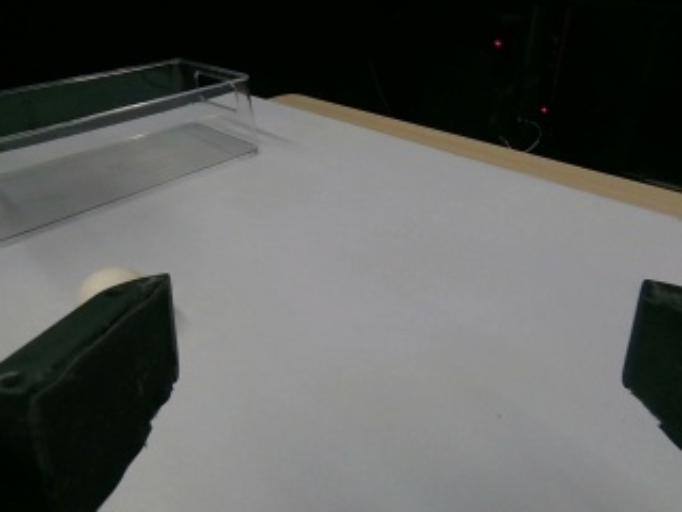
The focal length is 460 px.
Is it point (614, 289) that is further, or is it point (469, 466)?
point (614, 289)

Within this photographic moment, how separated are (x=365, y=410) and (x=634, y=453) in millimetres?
116

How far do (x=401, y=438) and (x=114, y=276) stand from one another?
0.180 metres

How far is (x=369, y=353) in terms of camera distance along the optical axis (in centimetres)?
24.9

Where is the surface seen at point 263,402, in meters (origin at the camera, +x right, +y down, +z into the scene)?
(-0.038, 0.071, 0.227)

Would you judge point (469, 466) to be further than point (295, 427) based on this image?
No

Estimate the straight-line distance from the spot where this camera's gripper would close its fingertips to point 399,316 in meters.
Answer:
0.164

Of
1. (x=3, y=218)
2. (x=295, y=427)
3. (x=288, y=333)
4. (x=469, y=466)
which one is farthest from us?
(x=3, y=218)

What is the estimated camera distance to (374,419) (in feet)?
0.705

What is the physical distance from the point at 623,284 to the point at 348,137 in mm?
332

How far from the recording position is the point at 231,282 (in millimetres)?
310

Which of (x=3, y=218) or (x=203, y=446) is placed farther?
(x=3, y=218)

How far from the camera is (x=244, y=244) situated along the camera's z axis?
0.348 meters

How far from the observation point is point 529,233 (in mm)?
339

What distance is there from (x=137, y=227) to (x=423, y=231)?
0.229 m

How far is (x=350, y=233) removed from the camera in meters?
0.353

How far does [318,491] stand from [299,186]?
0.945ft

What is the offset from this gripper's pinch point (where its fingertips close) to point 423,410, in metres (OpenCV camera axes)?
(0.027, 0.066, 0.105)

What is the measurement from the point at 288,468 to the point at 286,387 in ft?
0.144

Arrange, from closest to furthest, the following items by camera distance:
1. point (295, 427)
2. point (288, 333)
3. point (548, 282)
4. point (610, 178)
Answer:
point (295, 427) → point (288, 333) → point (548, 282) → point (610, 178)

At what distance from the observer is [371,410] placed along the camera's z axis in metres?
0.219

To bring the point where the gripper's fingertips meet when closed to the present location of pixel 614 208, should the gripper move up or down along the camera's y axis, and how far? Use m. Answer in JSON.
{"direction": "up", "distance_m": 0.045}

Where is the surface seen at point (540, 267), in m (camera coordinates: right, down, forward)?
(0.132, 0.008, 0.304)

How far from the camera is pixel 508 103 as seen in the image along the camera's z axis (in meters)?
1.510

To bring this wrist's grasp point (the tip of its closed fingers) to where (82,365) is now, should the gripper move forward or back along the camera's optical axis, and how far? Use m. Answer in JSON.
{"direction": "back", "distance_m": 0.050}

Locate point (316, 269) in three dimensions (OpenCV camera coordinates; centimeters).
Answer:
(-1.6, 0.9, 31.7)

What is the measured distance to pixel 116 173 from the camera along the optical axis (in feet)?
1.535
